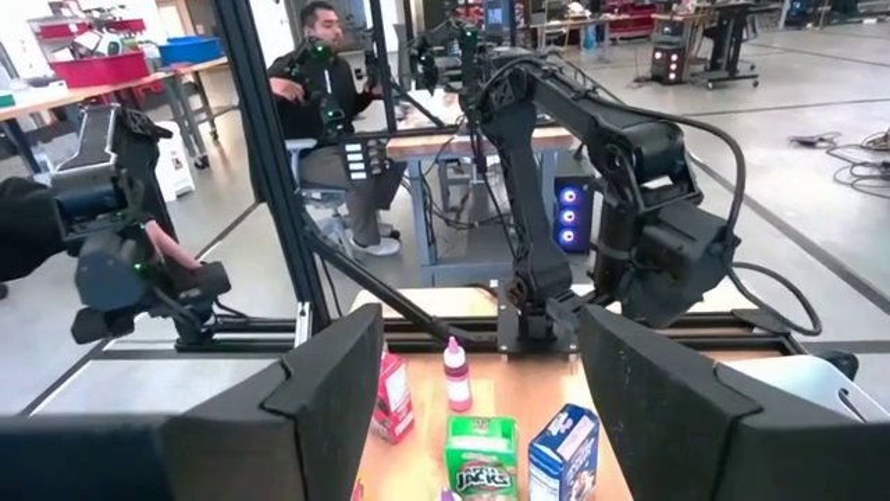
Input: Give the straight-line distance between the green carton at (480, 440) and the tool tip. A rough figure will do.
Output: 39 cm
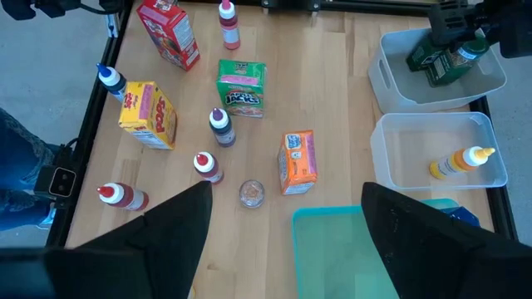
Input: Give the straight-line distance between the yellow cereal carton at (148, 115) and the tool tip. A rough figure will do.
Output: 33 cm
